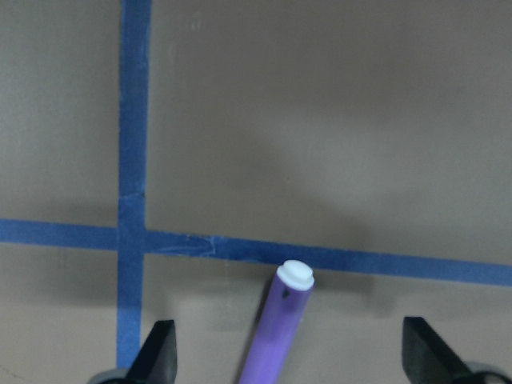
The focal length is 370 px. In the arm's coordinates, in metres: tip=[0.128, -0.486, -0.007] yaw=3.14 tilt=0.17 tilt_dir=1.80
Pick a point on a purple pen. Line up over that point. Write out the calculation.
Purple pen: pixel (292, 283)
Spot straight below the gripper: (286, 326)
Error right in the image ~ 0.001 m
Error up in the image ~ 0.027 m
Image right, in the arm's axes = (cos(yaw), sin(yaw)) = (cos(3.14), sin(3.14)) = (-1.000, 0.002)
Image up, in the arm's axes = (-sin(yaw), cos(yaw)) = (-0.002, -1.000)
Move = error right * image right + error up * image up = 0.001 * (-1.000, 0.002) + 0.027 * (-0.002, -1.000) = (-0.001, -0.027) m
New position = tip + move = (0.128, -0.486) + (-0.001, -0.027) = (0.127, -0.513) m
Length of the move = sqrt((-0.001)**2 + (-0.027)**2) = 0.027 m
Lined up to begin with (within 0.02 m)? 0.027 >= 0.02, so no
